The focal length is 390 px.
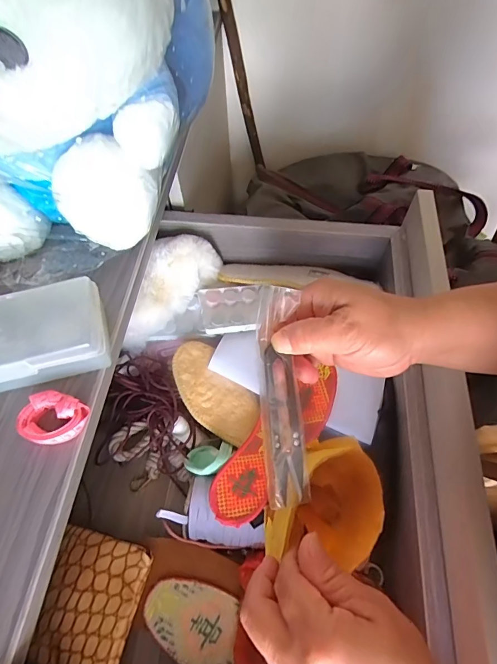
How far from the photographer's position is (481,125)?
0.871m

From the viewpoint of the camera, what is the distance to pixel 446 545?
1.061ft

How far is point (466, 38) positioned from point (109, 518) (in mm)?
925

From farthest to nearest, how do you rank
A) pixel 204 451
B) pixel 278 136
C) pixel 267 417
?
pixel 278 136, pixel 204 451, pixel 267 417

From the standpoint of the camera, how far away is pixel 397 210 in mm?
672

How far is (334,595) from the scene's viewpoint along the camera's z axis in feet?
0.697

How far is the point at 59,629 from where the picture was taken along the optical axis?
0.363 meters

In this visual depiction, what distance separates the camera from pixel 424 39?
674mm

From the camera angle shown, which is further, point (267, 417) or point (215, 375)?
point (215, 375)

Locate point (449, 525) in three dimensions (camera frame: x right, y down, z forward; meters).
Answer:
(0.169, 0.163, 0.327)

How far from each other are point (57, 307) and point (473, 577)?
15.60 inches

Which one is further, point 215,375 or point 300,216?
point 300,216

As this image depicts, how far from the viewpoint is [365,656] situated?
184 millimetres

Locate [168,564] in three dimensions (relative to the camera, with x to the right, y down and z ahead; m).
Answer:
(-0.083, 0.242, 0.403)

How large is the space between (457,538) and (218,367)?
0.292m

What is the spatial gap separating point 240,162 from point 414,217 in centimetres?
54.3

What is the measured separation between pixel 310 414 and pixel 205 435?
0.130 meters

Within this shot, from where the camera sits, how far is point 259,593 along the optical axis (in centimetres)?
23.0

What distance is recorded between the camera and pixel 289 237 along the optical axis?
1.702ft

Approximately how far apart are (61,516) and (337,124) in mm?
1001

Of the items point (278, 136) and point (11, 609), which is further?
point (278, 136)

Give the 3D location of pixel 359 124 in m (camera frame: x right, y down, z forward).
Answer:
(0.271, -0.505, 0.948)

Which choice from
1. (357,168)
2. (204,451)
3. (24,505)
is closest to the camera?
(24,505)
